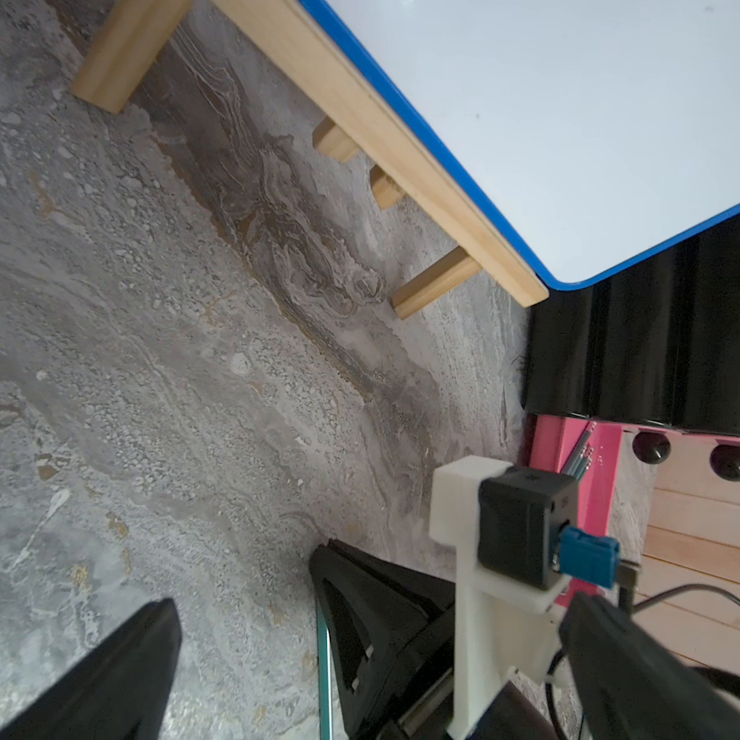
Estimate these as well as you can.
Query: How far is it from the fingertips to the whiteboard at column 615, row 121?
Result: about 6.7 in
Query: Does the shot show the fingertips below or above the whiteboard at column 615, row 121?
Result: below
